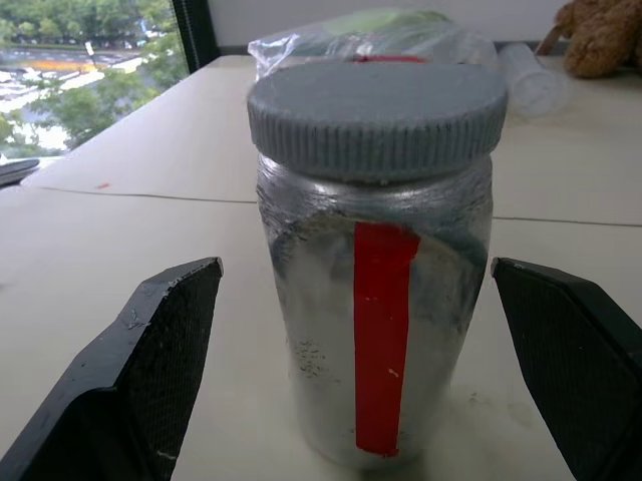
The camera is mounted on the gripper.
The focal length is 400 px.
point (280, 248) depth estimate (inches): 2.9
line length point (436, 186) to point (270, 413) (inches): 3.6
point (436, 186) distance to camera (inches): 2.4
